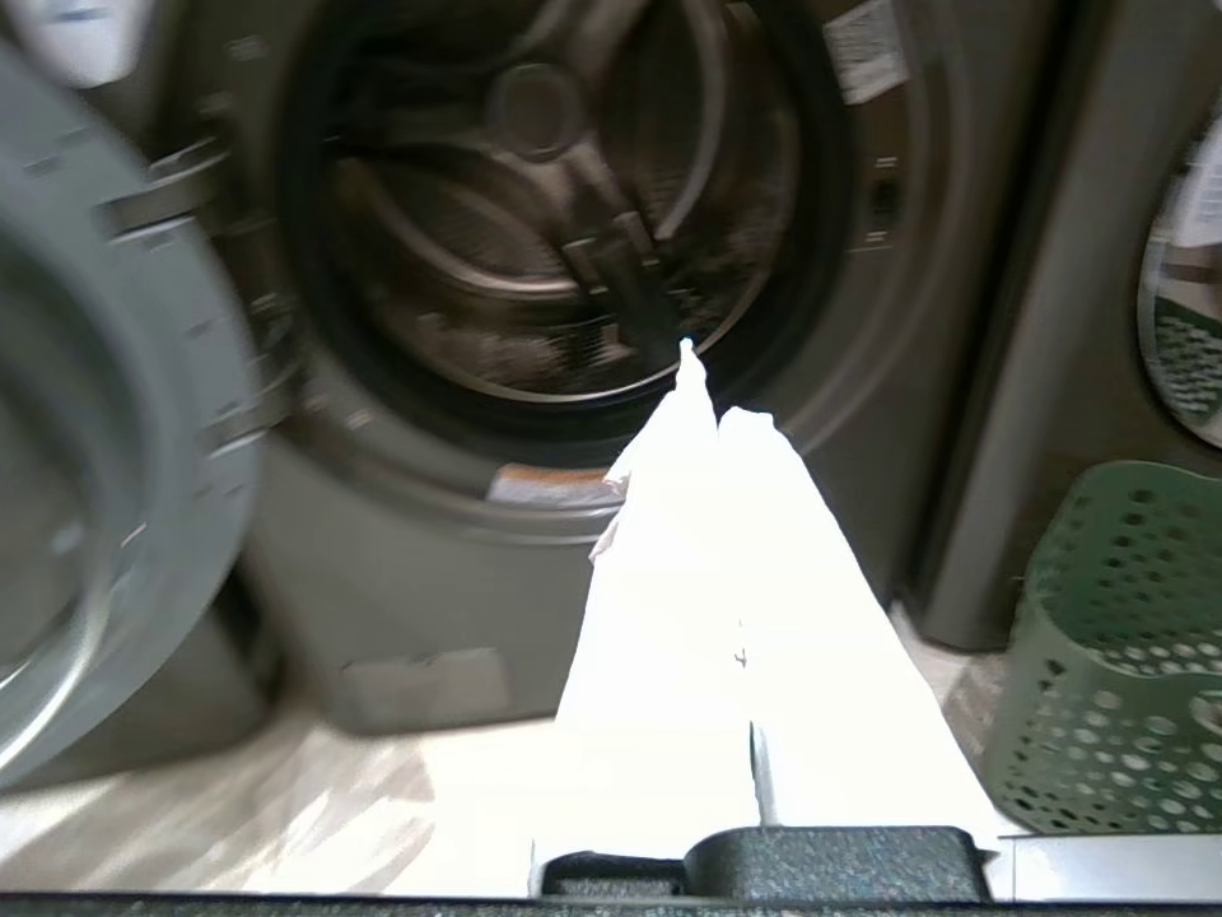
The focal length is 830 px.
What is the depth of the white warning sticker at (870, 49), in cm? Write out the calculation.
Real span ≈ 4.8 cm
Edge pixels: (832, 61), (901, 41)
Span in pixels = sqrt((901 - 832)^2 + (61 - 41)^2) = 72 px
Depth = focal length * real span / span in pixels = 830 * 4.8 / 72 = 55.3 cm
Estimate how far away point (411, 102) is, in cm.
102.3
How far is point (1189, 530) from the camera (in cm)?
81.3
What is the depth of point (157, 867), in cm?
85.6
